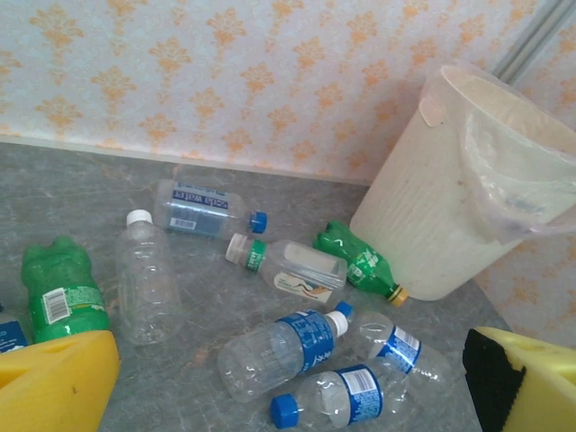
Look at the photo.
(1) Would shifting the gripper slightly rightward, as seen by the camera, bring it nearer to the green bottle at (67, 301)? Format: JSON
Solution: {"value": "no"}
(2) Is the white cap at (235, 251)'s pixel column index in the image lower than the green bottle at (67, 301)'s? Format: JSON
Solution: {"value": "no"}
